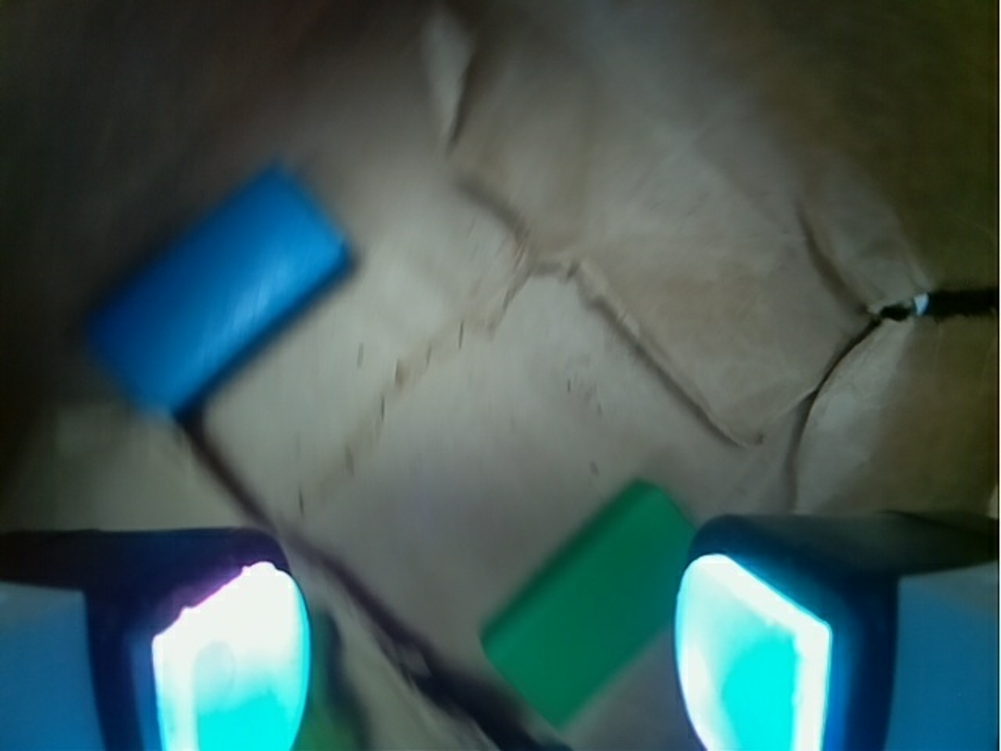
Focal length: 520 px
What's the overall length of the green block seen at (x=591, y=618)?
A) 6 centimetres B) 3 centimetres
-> A)
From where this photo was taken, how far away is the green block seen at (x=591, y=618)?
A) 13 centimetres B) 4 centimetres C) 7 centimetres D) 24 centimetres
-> A)
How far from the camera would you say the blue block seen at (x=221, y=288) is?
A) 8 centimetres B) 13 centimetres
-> B)
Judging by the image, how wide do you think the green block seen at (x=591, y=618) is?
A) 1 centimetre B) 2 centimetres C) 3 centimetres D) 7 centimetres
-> C)
